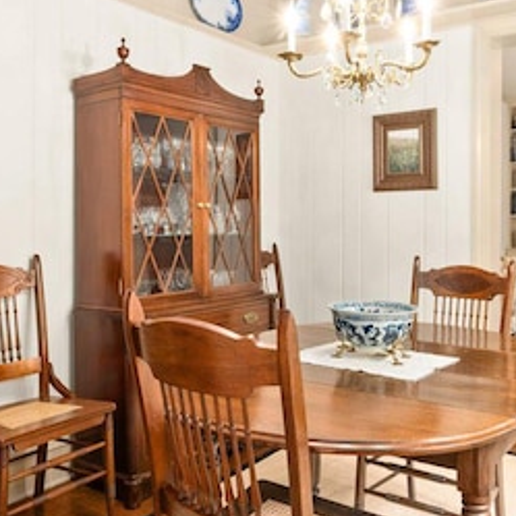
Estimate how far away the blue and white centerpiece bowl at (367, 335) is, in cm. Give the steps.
Endpoints: (331, 316), (415, 316)
Physical size ≈ 24.9 cm
Apparent size = 415 − 331 = 84 px
Focal length ≈ 620 px
Distance = focal length × physical size / apparent size = 620 × 24.9 / 84 = 183.8 cm
